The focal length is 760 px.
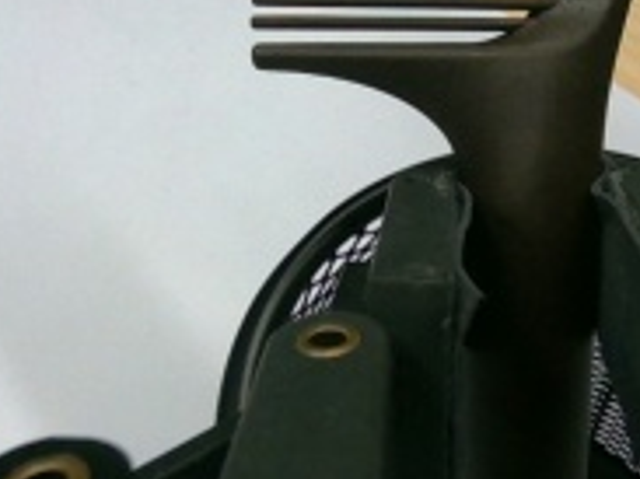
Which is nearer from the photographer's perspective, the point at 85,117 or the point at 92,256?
the point at 92,256

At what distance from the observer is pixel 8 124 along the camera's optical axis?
293mm

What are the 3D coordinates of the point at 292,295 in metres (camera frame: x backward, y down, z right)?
(-0.094, 0.007, -0.003)

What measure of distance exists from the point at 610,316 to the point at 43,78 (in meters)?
0.273

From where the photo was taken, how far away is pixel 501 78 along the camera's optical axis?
0.260 ft

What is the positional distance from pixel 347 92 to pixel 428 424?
227 millimetres

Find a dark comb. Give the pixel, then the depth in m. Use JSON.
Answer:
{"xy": [547, 22], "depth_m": 0.077}

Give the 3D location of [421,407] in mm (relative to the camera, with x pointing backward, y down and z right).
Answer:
(-73, 16, 10)

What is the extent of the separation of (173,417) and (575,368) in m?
0.142

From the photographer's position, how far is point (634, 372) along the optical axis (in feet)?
0.243

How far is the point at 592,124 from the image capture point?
0.081 m

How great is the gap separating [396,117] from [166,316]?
0.353 feet

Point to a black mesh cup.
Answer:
(344, 260)

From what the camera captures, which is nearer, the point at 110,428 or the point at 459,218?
the point at 459,218

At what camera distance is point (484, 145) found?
0.083 meters

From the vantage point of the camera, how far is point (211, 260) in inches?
9.57

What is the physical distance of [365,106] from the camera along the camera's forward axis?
0.928 feet

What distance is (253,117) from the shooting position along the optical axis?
11.18 inches

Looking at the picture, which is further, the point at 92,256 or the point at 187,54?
the point at 187,54
